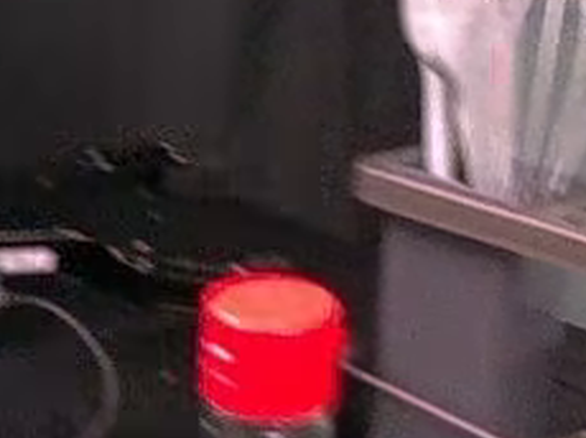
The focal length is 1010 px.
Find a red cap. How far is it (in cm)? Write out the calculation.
Location: (268, 324)
Opposite edges: (200, 346), (342, 346)
Size in pixels = 342 - 200 = 142 px
True size ≈ 3.0 cm
Depth = focal length · true size / size in pixels = 1010 · 3.0 / 142 = 21.3 cm
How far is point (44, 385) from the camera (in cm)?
51.6
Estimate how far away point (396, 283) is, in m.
0.377
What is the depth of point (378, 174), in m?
0.361
